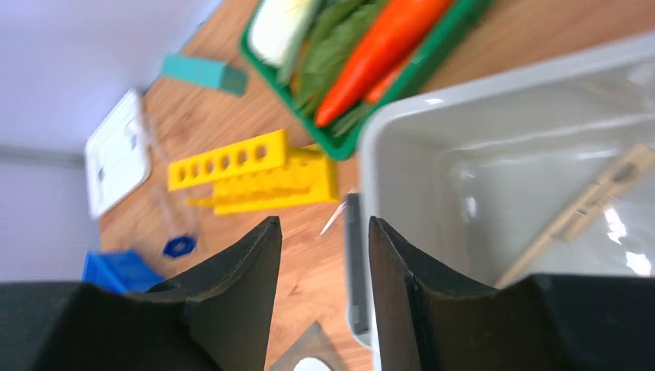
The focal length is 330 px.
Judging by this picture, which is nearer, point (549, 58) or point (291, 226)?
point (549, 58)

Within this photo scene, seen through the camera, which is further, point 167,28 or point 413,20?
point 167,28

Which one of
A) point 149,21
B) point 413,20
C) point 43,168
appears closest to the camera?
point 413,20

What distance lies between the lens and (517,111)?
0.698 feet

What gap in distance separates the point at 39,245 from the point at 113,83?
42.9 centimetres

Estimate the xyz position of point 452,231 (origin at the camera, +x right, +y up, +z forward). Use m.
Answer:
(0.122, -0.045, 0.314)

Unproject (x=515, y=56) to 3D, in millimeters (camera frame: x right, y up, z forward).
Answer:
(177, 118, 304)

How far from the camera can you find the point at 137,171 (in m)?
0.719

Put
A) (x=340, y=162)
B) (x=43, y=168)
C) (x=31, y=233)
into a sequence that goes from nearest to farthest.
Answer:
(x=340, y=162)
(x=31, y=233)
(x=43, y=168)

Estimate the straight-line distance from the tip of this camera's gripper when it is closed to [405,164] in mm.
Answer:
127

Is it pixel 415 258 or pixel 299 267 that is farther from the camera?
pixel 299 267

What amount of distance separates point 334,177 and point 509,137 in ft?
0.663

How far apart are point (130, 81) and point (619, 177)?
832 mm

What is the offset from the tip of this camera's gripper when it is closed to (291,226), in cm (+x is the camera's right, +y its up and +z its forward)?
(-3.9, -4.1, 30.6)

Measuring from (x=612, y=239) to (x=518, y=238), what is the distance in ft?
0.209

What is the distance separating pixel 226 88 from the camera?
19.95 inches

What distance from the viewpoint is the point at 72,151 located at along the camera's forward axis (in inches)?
35.61

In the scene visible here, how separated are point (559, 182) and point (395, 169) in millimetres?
152

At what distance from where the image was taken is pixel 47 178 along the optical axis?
849mm

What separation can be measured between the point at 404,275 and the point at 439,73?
0.316 meters

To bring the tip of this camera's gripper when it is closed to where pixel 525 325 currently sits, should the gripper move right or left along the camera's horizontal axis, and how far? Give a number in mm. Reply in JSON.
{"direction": "right", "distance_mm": 28}

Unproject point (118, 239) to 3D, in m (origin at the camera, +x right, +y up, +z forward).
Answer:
(-0.484, -0.131, 0.774)

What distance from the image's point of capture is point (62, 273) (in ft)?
2.592

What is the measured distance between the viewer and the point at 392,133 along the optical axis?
0.751 feet

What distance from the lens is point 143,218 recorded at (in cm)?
70.5

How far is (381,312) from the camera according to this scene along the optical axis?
0.111 meters

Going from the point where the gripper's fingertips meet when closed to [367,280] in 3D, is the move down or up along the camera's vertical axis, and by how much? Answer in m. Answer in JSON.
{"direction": "down", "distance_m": 0.054}
